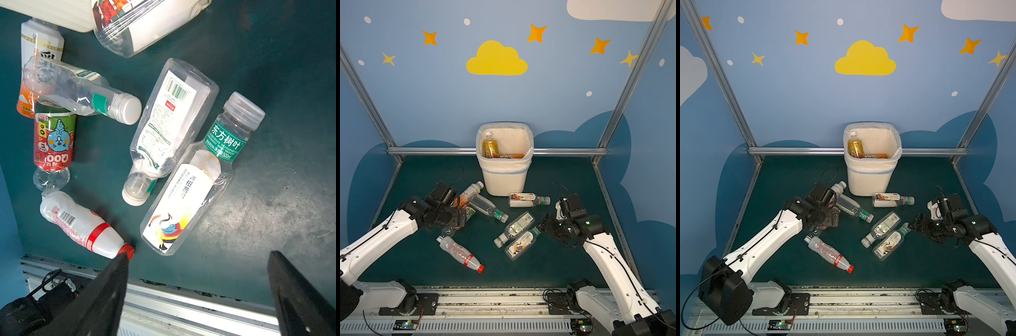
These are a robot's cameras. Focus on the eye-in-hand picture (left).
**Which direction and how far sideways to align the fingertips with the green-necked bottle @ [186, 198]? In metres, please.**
Just about 0.006 m left.

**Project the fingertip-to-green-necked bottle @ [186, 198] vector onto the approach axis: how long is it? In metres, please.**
Around 0.103 m forward.

